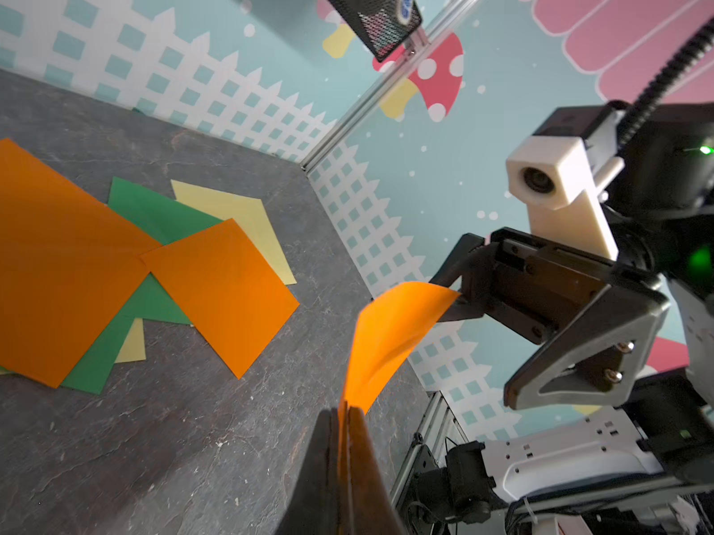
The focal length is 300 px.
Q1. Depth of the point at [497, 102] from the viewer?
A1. The depth is 711 mm.

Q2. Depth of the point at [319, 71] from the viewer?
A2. The depth is 664 mm.

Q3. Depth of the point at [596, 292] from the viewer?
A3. The depth is 187 mm.

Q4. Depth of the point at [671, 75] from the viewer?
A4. The depth is 149 mm.

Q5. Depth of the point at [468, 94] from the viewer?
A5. The depth is 736 mm.

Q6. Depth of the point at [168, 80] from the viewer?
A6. The depth is 488 mm.

